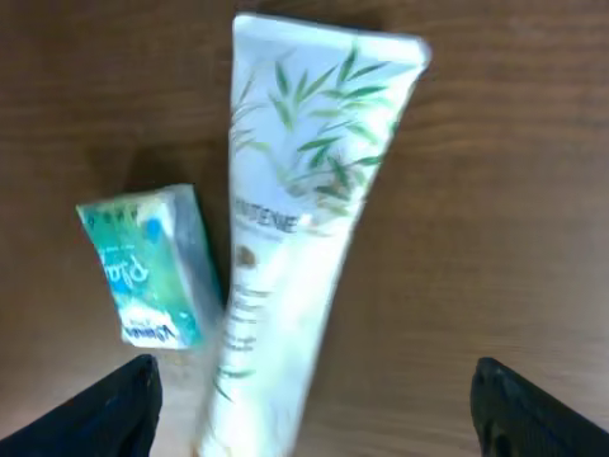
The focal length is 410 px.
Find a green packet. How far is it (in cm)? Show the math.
Position in the image: (144, 227)
Edges: (134, 195), (175, 348)
Span in the image = sqrt((175 - 134)^2 + (348 - 195)^2) = 158 px
Actual span: about 7.1 cm
Depth = focal length * actual span / span in the image = 410 * 7.1 / 158 = 18.4 cm
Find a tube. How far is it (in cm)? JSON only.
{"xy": [324, 78], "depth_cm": 13.6}
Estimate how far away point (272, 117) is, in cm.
14.2
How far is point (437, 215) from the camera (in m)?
0.166
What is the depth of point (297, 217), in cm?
14.0
